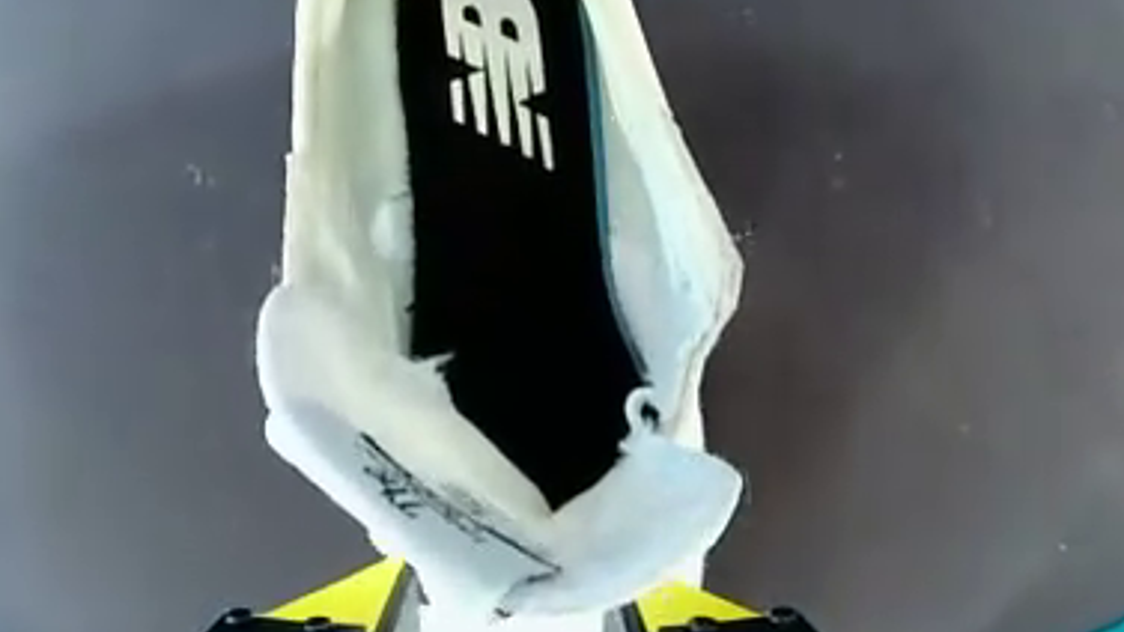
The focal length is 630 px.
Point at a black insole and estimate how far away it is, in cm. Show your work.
Location: (505, 263)
Edge pixels: (411, 224), (602, 194)
Size in pixels = sqrt((602 - 411)^2 + (224 - 194)^2) = 193 px
True size: about 5.6 cm
Distance = focal length * true size / size in pixels = 630 * 5.6 / 193 = 18.3 cm
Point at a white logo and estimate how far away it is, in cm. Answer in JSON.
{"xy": [496, 73], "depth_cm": 16.8}
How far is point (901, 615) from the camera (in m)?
0.24
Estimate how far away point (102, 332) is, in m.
0.23
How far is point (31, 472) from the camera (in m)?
0.25
